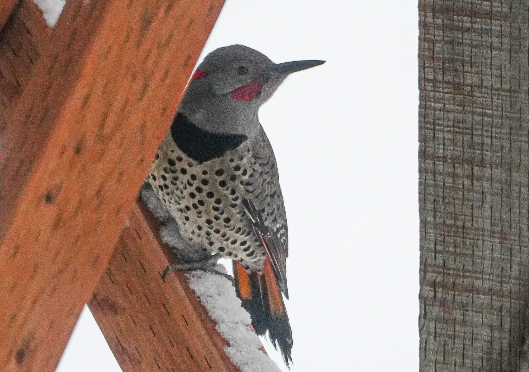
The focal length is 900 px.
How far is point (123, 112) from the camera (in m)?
0.434
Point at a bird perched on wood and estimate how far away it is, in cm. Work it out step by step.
Location: (232, 180)
Edges: (214, 53), (285, 362)
Size in pixels = √((285 − 214)² + (362 − 53)²) = 317 px
Actual size ≈ 25.0 cm
Distance = focal length × actual size / size in pixels = 900 × 25.0 / 317 = 71.0 cm
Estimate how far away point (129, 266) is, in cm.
54.9
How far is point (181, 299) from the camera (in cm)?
54.7
